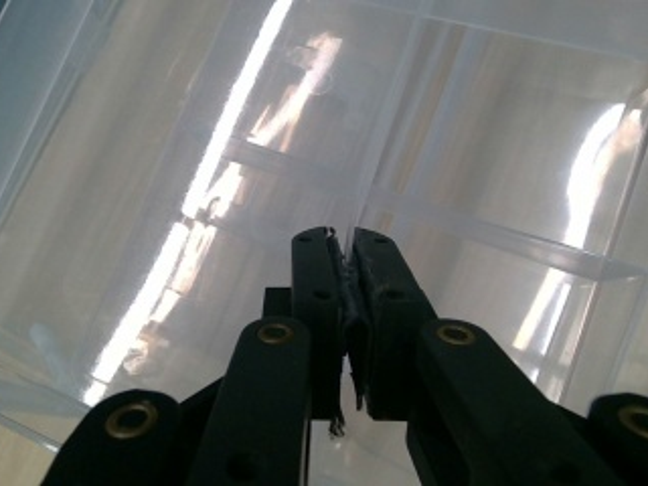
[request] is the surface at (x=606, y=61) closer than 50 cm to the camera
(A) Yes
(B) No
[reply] (A)
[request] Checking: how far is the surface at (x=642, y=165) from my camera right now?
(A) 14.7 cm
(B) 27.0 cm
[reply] (B)
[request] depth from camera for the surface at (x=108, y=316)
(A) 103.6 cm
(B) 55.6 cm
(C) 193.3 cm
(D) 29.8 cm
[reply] (D)
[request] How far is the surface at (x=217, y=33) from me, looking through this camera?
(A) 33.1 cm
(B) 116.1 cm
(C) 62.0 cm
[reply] (A)
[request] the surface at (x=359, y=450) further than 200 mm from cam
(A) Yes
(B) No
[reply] (A)
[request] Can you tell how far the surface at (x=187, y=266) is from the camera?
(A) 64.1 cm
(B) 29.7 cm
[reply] (B)
